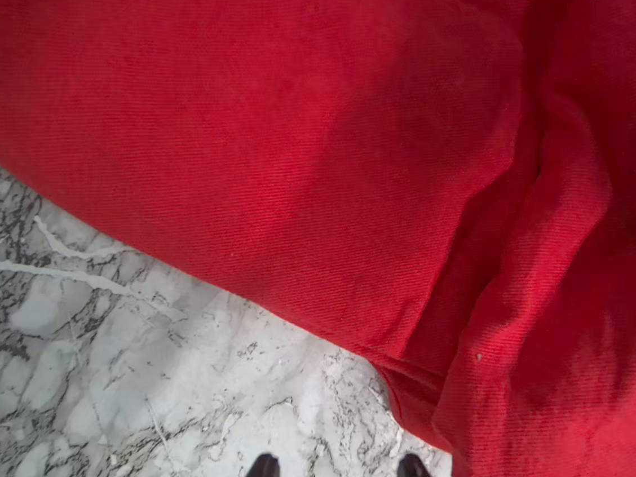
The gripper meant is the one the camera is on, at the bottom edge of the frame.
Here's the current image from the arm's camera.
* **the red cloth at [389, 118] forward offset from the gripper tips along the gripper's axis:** 4 inches
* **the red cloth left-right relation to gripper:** right
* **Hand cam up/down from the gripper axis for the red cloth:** up
